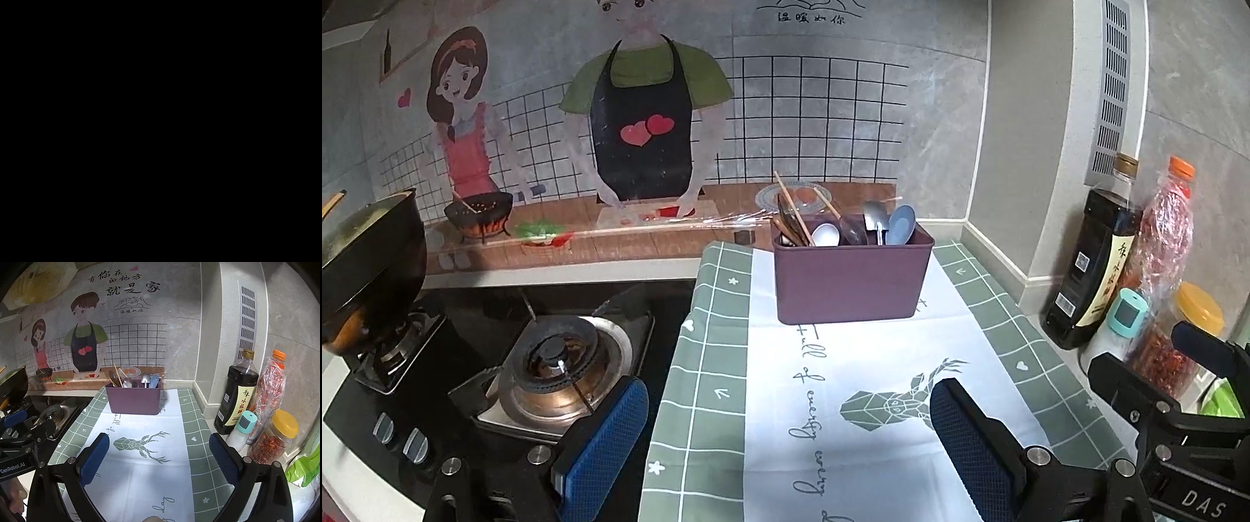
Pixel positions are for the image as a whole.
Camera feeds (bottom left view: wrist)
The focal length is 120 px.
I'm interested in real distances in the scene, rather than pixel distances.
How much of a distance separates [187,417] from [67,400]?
18.78 inches

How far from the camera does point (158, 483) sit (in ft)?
0.720

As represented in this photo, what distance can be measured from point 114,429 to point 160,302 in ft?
1.679

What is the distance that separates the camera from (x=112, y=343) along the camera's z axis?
1.630ft

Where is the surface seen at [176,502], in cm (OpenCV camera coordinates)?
(3.5, 22.5, 17.6)

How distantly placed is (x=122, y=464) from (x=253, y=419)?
347 mm

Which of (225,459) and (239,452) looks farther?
(239,452)

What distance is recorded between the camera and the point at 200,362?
20.02 inches

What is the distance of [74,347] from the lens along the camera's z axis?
49.1 centimetres

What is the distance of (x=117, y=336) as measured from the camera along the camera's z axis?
48.3 centimetres

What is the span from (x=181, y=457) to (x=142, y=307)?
0.554 meters

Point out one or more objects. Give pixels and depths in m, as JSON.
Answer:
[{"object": "light blue spoon", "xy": [154, 380], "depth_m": 0.445}]

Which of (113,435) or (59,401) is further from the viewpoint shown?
(59,401)

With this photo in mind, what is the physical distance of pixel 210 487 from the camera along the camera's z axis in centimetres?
19.3

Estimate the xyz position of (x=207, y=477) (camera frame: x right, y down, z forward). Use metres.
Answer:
(0.111, 0.194, 0.220)

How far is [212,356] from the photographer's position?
366 mm

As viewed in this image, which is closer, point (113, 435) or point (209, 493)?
point (209, 493)

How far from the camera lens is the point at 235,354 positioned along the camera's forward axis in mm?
322
